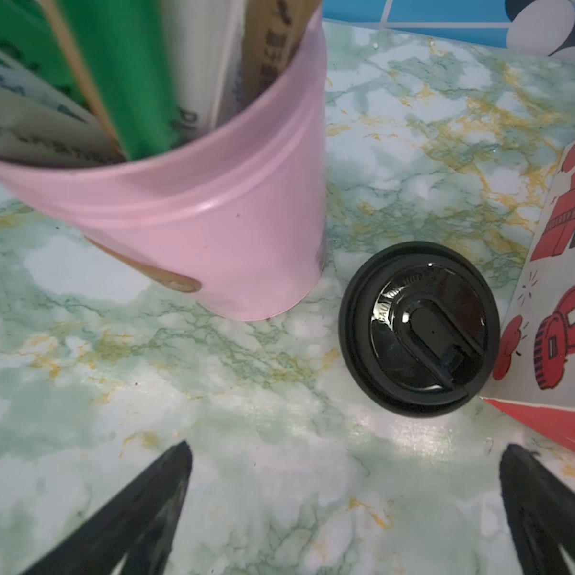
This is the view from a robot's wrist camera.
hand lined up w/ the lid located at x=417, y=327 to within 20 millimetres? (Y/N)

N

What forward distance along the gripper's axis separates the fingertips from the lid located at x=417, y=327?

Approximately 7.4 centimetres.

